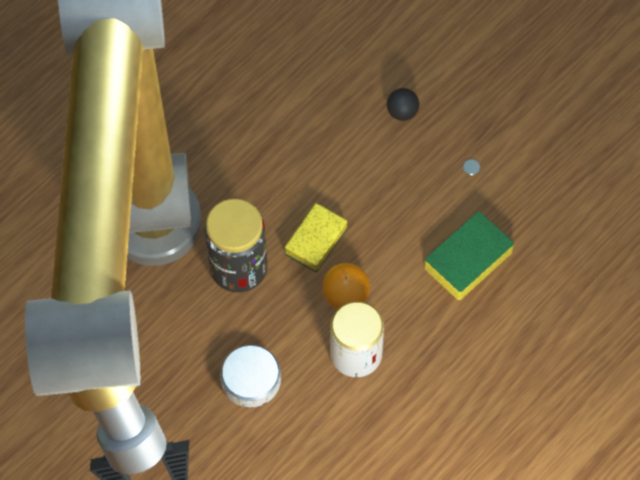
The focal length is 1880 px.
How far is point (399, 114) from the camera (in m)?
2.83
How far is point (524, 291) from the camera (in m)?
2.74
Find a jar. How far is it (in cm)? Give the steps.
Pixel: (236, 245)
Edge pixels: (207, 248), (265, 243)
Size in pixels = sqrt((265 - 207)**2 + (248 - 243)**2) = 58 px
Physical size ~ 8.1 cm
Distance = focal length * physical size / size in pixels = 1880 * 8.1 / 58 = 262.6 cm
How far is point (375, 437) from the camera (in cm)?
264.7
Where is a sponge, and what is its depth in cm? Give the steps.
Pixel: (468, 255)
Edge pixels: (439, 282), (498, 228)
Size in pixels = sqrt((498 - 439)**2 + (282 - 228)**2) = 80 px
Physical size ~ 11.8 cm
Distance = focal length * physical size / size in pixels = 1880 * 11.8 / 80 = 277.3 cm
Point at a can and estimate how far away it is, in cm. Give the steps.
Pixel: (250, 375)
Edge pixels: (250, 345), (250, 406)
Size in pixels = 406 - 345 = 61 px
Physical size ~ 8.7 cm
Distance = focal length * physical size / size in pixels = 1880 * 8.7 / 61 = 268.1 cm
